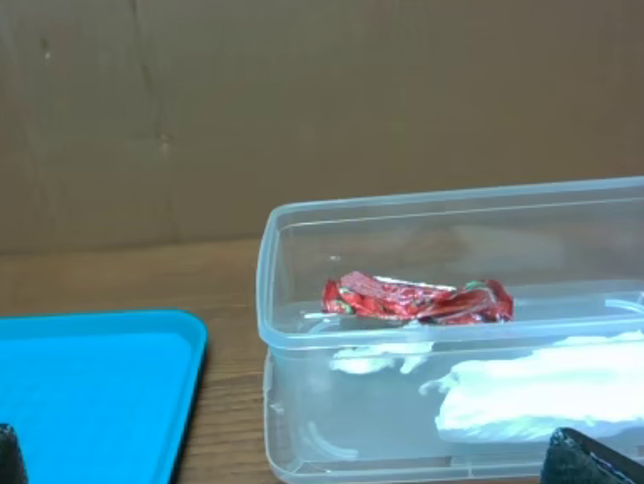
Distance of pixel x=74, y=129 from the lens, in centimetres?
58.3 cm
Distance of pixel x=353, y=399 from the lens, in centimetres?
29.8 cm
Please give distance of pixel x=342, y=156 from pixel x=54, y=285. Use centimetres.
34.2 cm
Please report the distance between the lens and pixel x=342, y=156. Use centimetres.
60.5 cm
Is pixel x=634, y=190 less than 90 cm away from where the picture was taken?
yes
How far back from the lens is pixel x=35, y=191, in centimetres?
61.3 cm
